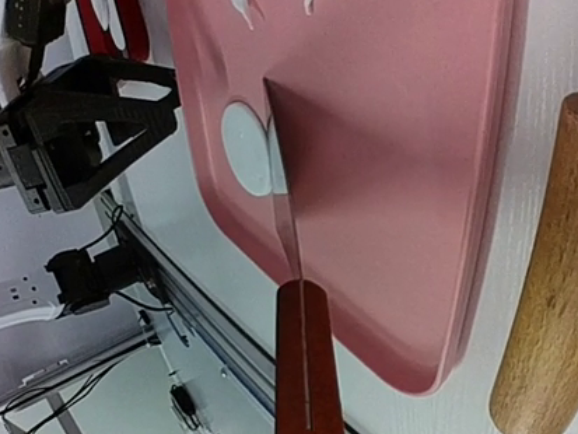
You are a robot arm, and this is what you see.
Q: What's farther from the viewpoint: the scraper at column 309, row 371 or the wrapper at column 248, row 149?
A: wrapper
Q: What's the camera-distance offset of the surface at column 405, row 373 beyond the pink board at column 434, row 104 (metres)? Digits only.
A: 0.067
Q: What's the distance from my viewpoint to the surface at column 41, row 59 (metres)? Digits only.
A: 0.263
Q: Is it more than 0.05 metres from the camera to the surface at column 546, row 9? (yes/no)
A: Yes.
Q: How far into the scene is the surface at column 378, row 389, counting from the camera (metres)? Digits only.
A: 0.257
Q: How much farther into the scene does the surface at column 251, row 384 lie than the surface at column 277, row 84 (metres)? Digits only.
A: 0.222
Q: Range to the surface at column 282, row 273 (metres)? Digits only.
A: 0.283
